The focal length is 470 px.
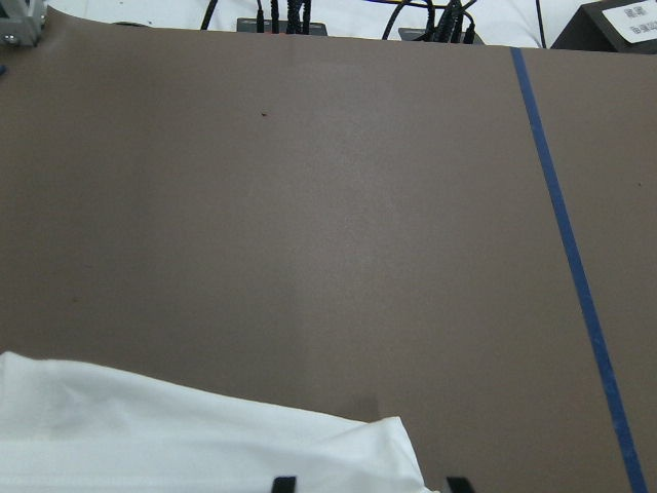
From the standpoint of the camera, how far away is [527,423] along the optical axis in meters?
0.283

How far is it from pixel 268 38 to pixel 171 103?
0.097 meters

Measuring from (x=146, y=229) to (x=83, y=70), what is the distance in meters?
0.136

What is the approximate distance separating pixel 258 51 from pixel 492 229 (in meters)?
0.222

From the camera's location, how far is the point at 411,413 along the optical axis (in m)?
0.276

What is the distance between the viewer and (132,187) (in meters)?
0.307

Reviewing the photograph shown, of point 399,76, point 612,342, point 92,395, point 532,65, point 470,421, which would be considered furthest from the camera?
point 532,65

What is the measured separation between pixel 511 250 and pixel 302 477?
20.0 cm

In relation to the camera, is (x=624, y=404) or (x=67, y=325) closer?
(x=67, y=325)

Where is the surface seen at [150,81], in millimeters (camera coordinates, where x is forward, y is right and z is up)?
(342, -129, 118)

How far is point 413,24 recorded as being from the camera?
0.527 m

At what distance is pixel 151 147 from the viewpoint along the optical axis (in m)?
0.321

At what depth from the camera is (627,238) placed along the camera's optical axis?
1.141 ft

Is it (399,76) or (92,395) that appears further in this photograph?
(399,76)

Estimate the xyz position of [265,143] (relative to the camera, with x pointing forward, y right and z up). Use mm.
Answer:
(336, -46, 72)

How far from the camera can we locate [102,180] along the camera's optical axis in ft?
1.005

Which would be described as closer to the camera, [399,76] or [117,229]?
[117,229]

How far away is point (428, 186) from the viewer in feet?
1.118

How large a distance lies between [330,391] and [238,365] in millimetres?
55

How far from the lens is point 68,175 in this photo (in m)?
0.304

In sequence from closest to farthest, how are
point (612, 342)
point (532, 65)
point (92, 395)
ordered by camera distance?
point (92, 395) < point (612, 342) < point (532, 65)

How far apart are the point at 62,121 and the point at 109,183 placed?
0.193ft

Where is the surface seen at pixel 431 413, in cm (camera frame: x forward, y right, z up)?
(27.7, 6.0, -9.8)
